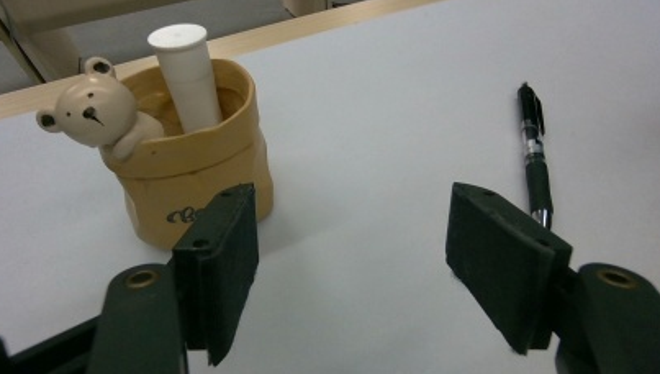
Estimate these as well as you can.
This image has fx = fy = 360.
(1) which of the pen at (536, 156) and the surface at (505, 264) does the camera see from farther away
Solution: the pen at (536, 156)
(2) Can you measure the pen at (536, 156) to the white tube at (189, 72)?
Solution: about 208 mm
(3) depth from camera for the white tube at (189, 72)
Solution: about 165 mm
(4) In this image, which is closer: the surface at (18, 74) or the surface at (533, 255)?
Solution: the surface at (533, 255)
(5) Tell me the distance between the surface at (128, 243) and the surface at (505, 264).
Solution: about 201 mm
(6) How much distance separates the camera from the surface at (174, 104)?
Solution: about 193 mm
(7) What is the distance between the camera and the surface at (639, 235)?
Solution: about 197 mm
